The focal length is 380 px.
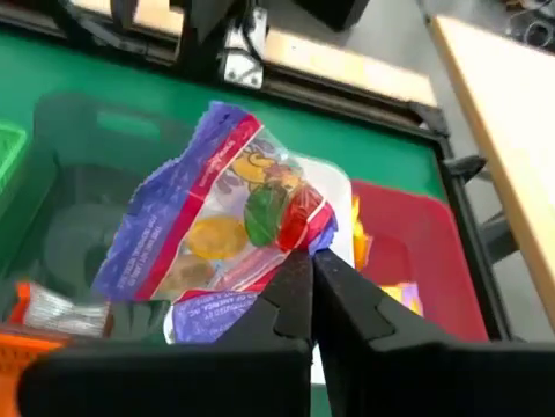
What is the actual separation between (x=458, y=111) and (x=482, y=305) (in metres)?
0.397

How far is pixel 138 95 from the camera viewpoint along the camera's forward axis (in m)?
0.446

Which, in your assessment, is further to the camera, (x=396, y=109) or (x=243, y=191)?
(x=396, y=109)

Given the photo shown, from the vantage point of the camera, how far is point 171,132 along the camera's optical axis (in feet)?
1.113

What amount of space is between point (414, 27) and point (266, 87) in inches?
113.91

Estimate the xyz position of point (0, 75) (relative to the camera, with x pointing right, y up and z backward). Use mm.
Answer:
(-302, 145, -398)

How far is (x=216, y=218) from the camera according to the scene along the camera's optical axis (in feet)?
0.388

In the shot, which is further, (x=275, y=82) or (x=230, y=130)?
(x=275, y=82)

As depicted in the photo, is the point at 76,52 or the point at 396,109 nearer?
the point at 76,52

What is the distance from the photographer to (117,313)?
0.979 feet

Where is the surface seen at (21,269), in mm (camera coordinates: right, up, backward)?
(-210, -50, -301)

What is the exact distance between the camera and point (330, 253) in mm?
102

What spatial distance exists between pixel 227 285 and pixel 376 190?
0.319 meters

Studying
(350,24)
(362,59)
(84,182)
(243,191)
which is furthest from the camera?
(350,24)

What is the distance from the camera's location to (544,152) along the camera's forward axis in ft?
2.064

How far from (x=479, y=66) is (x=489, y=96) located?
99mm

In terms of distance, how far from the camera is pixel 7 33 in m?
0.437

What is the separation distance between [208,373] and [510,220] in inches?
23.72

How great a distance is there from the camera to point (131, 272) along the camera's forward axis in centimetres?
11.9

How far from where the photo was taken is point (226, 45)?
1.577ft

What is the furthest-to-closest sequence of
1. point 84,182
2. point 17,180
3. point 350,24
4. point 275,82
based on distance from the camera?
point 350,24 → point 275,82 → point 84,182 → point 17,180

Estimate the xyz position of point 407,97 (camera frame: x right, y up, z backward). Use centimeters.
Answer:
(21.6, 18.4, -63.1)

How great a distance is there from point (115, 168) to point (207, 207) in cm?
29.6
